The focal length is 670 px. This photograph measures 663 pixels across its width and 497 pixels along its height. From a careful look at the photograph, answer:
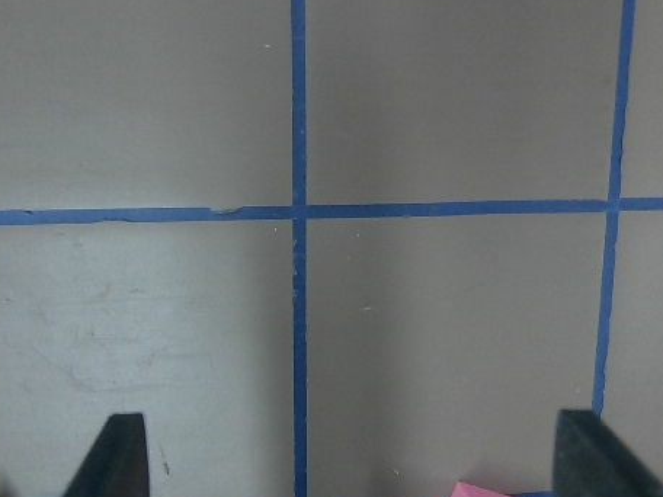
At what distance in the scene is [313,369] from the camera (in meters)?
0.503

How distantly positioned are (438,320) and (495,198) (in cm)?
10.0

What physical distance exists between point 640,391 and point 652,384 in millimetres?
11

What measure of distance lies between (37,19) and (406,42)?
0.822 feet

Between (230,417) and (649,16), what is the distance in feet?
1.393

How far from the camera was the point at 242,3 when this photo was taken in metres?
0.460

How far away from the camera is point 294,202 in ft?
1.586

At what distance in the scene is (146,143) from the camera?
46.2 centimetres

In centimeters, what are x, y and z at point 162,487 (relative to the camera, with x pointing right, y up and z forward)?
(-12.7, -18.0, 49.7)

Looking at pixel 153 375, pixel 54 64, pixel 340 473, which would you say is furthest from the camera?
pixel 340 473

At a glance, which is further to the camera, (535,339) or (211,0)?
(535,339)

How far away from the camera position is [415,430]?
1.713 feet

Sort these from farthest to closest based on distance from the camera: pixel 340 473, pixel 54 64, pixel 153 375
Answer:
pixel 340 473, pixel 153 375, pixel 54 64

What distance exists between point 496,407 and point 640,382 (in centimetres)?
11.8

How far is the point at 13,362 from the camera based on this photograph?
1.534ft

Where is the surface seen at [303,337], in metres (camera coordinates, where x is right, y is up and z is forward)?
(-0.021, -0.066, 0.498)

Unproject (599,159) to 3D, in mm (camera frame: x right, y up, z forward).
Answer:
(199, 66, 515)

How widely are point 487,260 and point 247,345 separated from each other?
0.189 metres

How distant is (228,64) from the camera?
46.4 centimetres

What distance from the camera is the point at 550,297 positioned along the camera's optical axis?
1.717ft

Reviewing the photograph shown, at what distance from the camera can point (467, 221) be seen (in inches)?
19.89

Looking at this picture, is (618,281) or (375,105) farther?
(618,281)
